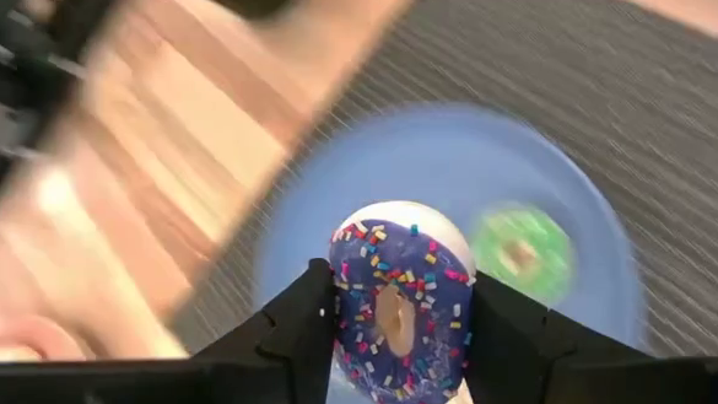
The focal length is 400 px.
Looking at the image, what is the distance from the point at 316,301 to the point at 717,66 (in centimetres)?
22.5

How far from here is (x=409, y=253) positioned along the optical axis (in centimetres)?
8.9

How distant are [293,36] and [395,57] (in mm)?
87

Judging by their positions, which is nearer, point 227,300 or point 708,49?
point 708,49

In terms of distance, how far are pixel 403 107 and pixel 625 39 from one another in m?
0.12

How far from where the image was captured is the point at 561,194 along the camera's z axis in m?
0.19

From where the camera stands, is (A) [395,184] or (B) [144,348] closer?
(A) [395,184]

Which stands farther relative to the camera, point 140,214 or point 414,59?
point 140,214

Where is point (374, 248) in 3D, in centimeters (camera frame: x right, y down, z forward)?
(0.4, 1.1, 9.2)

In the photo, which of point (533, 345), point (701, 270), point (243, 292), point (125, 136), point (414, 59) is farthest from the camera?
point (125, 136)

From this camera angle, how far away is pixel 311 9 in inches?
11.48

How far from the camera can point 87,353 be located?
0.32 metres

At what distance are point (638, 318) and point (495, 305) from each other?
0.512 feet

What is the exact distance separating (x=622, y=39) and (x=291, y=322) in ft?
0.74

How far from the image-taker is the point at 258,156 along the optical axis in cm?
28.7

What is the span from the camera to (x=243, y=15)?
1.023 ft

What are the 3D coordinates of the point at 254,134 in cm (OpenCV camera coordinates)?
(-7.6, -4.9, 29.2)

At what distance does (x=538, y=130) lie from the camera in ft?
0.71

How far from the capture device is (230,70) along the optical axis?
12.36 inches

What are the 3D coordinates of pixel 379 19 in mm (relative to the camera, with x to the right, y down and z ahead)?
(14, -120, 266)

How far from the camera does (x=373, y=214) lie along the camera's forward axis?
0.10 meters

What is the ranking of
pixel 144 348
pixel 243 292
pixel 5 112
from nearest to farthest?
pixel 243 292 < pixel 144 348 < pixel 5 112

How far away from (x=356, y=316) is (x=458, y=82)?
180 mm
